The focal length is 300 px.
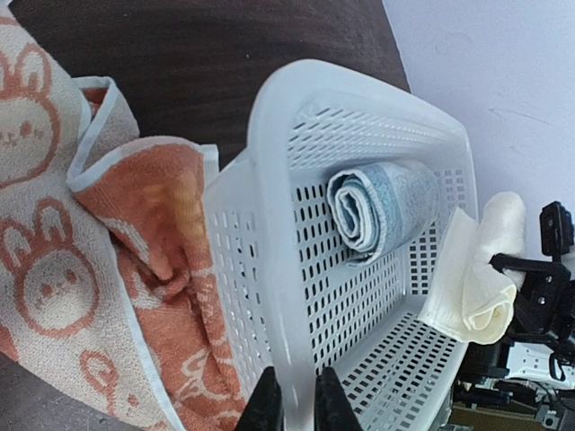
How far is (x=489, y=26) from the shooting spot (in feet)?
1.242

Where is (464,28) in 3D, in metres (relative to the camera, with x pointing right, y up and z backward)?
(0.305, 0.354, -0.408)

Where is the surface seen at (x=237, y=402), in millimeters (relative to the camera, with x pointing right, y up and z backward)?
(-40, -125, -185)

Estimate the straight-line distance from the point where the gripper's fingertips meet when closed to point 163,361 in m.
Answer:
0.107

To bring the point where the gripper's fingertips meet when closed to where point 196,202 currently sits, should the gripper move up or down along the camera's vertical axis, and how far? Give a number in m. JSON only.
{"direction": "up", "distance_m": 0.066}

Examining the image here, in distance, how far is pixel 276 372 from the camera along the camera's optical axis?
85 millimetres

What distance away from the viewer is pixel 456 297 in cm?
22.5

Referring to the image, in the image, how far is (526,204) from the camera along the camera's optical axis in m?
0.442

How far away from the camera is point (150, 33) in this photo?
149 millimetres

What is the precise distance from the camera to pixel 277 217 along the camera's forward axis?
82mm

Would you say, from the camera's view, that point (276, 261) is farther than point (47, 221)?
No

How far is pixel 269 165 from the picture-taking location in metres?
0.081

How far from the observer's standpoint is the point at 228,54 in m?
0.194

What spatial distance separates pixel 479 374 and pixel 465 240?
256 millimetres

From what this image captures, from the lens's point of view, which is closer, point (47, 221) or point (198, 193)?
point (47, 221)

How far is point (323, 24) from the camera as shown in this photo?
0.283m

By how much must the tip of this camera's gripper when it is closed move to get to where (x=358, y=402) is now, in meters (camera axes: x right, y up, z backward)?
(0.051, -0.092, -0.121)

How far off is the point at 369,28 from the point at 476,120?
0.837ft

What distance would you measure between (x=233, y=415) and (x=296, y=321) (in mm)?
159

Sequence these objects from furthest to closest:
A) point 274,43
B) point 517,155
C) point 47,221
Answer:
point 517,155, point 274,43, point 47,221

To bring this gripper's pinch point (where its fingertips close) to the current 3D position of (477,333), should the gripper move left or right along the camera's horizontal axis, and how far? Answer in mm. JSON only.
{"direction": "right", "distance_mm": 151}

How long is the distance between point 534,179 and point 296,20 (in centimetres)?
47.3

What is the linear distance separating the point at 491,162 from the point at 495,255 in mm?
338

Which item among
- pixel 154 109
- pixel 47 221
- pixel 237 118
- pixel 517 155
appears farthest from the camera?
pixel 517 155

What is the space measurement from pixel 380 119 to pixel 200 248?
0.413ft

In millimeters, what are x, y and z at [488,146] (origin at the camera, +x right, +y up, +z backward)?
(348, 140, -457)
